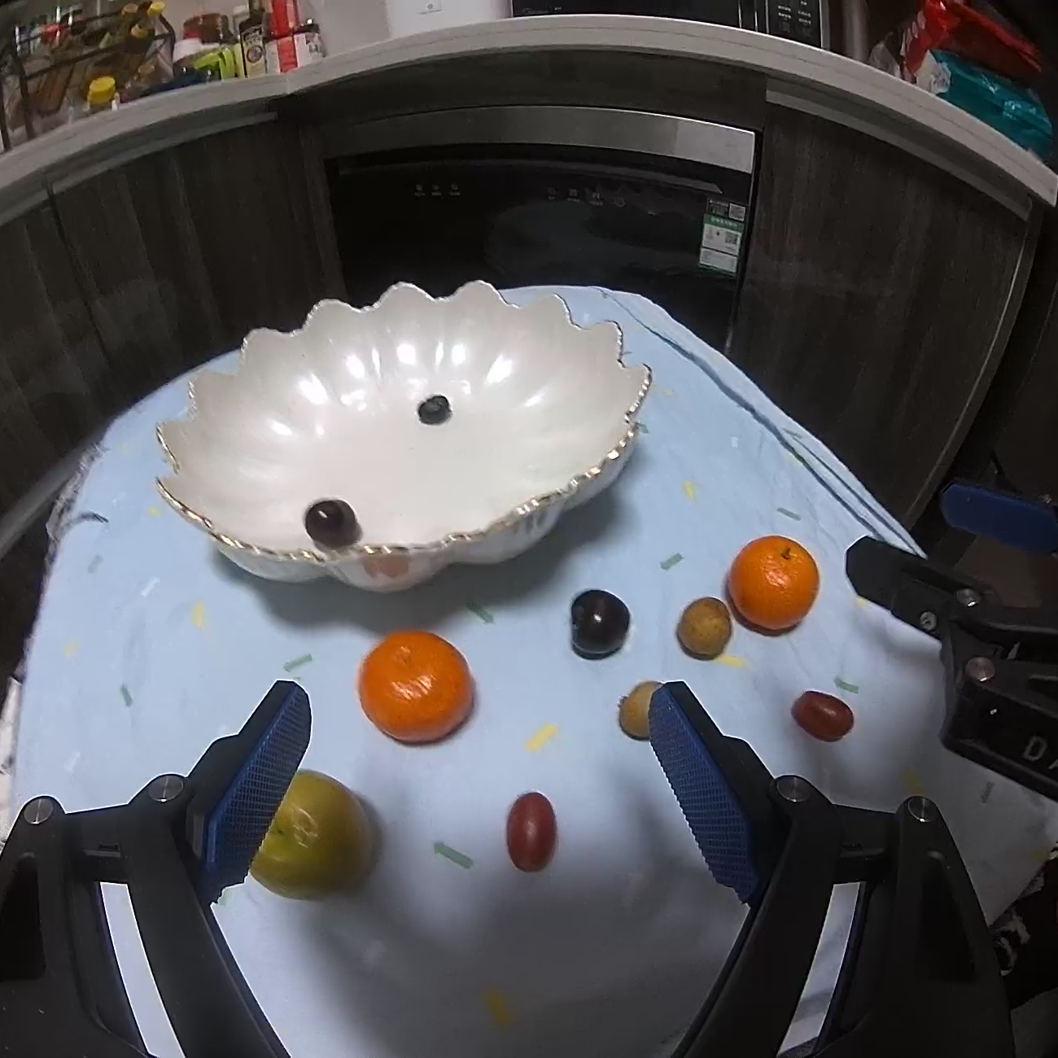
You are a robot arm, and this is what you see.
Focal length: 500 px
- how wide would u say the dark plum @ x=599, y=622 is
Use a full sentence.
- The dark plum @ x=599, y=622 measures 2.6 centimetres across.
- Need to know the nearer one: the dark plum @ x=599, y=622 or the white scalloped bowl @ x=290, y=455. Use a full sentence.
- In the depth comparison of the dark plum @ x=599, y=622 and the white scalloped bowl @ x=290, y=455, the closer one is the dark plum.
